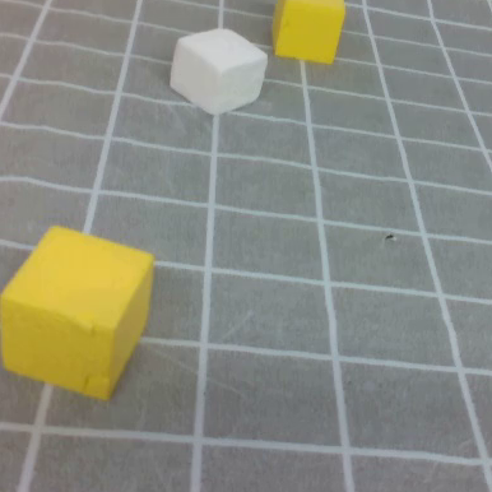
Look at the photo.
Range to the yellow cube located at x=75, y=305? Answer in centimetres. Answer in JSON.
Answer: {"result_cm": 22.8}
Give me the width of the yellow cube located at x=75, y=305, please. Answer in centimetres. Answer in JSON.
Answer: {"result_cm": 4.8}
